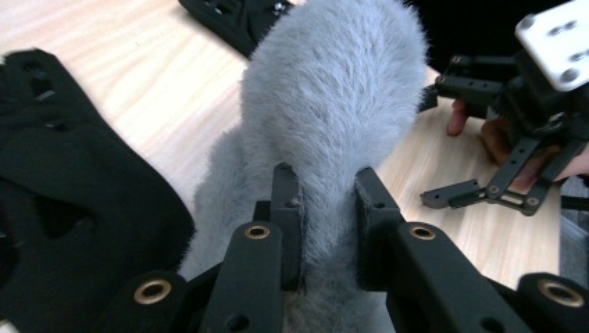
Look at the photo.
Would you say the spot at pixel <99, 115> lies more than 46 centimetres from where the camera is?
No
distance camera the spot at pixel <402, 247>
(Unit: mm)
The spot at pixel <402, 247> sits about 67 millimetres away.
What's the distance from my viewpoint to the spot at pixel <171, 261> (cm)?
I'd say 16.3 centimetres.
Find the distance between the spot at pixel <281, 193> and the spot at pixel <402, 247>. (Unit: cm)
Approximately 3.4 centimetres.
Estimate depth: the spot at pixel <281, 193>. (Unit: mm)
It's 83 millimetres away.
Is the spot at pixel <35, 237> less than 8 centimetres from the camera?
No
